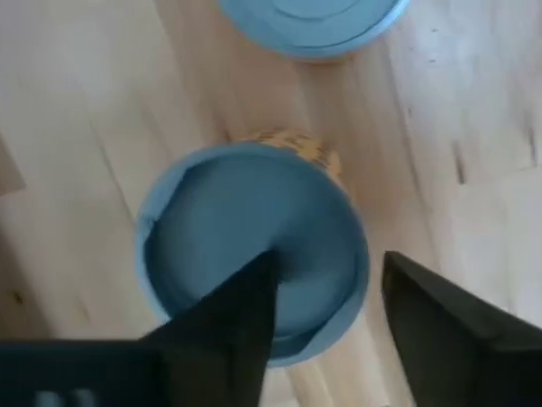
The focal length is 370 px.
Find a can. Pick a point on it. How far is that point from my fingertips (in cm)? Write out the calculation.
Where the fingertips would meet: pixel (330, 268), depth ~ 10.9 cm
Can: pixel (250, 198), depth ~ 9.7 cm
Forward = object depth - fingertip depth = 9.7 - 10.9 = -1.2 cm
Right of the fingertips ~ -2.2 cm
Down from the fingertips ~ -2.0 cm
Total distance = sqrt(forward**2 + right**2 + down**2) = sqrt((-1.2)**2 + (-2.2)**2 + (-2.0)**2) = 3.2 cm
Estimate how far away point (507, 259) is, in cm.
14.8
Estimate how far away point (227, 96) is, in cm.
14.3
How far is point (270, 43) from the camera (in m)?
0.107
